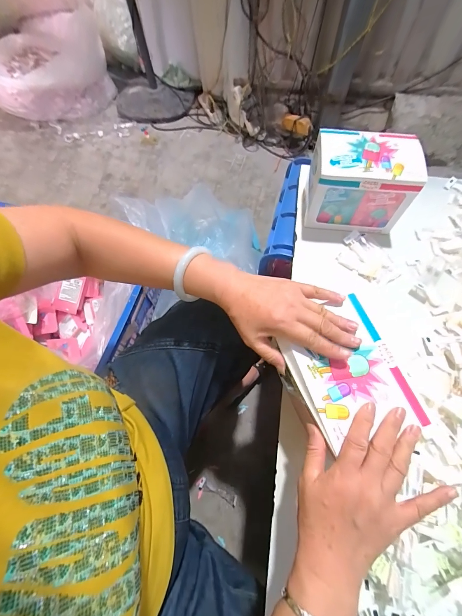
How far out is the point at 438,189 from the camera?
1.961 feet

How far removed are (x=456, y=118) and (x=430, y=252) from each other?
1.10 m

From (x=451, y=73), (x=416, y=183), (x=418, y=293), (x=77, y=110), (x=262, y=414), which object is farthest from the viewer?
(x=77, y=110)

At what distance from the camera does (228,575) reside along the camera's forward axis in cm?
39.8

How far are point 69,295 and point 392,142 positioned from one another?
92.5 centimetres

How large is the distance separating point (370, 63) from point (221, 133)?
0.65m

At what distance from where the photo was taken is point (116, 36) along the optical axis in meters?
1.32

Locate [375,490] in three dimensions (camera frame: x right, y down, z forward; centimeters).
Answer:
(13.3, 16.8, 24.0)

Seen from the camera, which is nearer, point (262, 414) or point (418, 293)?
point (418, 293)

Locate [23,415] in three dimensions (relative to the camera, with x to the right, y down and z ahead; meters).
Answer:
(-0.150, 0.079, 0.199)

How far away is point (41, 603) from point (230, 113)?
157.0 cm

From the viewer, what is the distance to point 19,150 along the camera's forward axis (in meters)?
1.34

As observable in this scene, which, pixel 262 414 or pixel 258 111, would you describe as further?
pixel 258 111

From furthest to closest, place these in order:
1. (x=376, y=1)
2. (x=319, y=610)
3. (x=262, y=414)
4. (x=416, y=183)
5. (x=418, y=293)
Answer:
(x=376, y=1), (x=262, y=414), (x=418, y=293), (x=416, y=183), (x=319, y=610)

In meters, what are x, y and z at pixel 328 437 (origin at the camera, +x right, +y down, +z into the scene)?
(0.104, 0.139, 0.280)

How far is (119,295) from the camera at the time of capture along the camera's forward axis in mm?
640

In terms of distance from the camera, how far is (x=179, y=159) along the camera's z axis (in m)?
1.29

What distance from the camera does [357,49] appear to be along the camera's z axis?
0.91 metres

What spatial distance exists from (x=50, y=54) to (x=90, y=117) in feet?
1.09

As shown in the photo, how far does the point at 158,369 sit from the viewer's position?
422 mm

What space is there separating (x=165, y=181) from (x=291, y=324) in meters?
1.11

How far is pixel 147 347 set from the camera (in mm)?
429

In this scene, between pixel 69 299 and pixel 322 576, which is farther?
pixel 69 299
